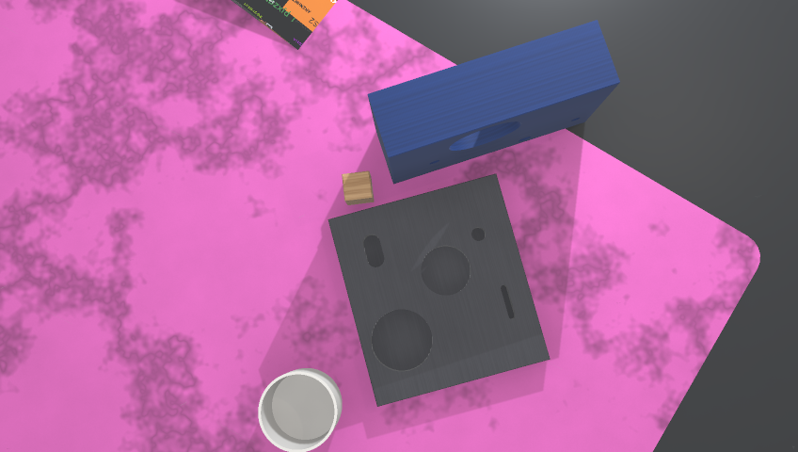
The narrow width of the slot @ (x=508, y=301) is 0.5 cm.
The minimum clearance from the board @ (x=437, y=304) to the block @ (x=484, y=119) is 1.4 cm.
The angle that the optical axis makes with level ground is 84°.
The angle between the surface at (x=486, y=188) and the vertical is 90°.
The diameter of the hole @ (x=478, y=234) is 1.0 cm.
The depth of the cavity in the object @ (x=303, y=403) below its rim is 3.6 cm.
